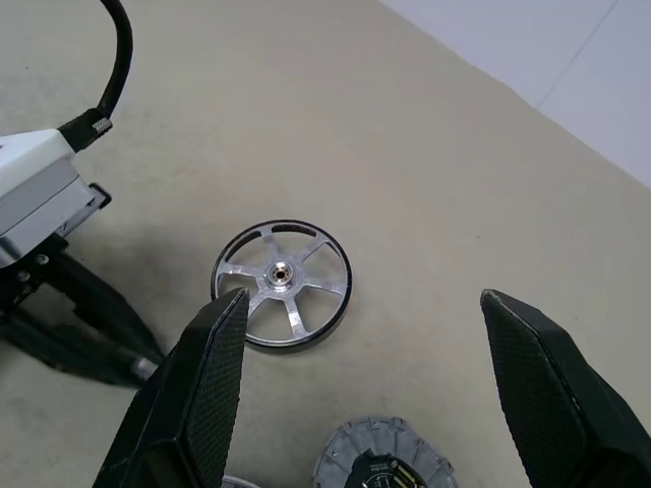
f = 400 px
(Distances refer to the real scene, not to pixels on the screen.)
How far is point (360, 336) away from point (612, 408)? No need to be exact.

About 191 mm

Identify whichever of point (225, 246) and point (612, 408) lies farther from the camera.

Point (225, 246)

what is distance of point (346, 170) to the camera
No need to be exact.

About 343 mm

Measure point (225, 246) to point (382, 311), straight line. No need to be exact.

About 114 mm

